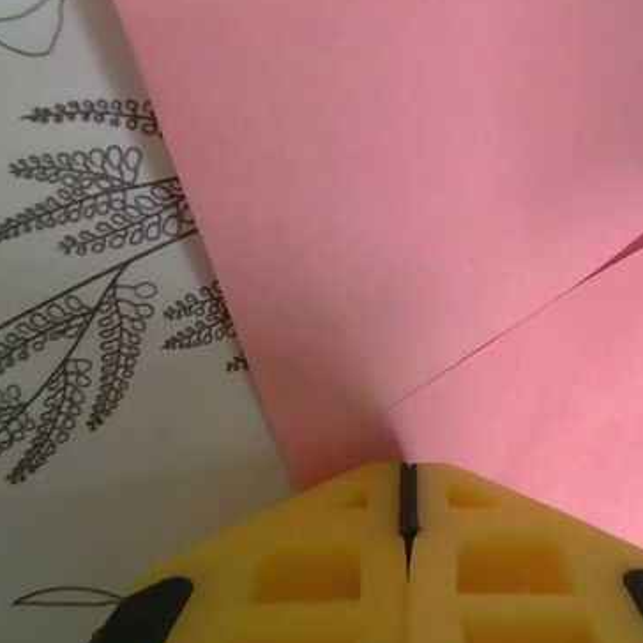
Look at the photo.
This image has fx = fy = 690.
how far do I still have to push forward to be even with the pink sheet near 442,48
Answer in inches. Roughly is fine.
1 inch
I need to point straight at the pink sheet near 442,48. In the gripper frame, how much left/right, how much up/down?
right 0.2 inches; up 2.2 inches
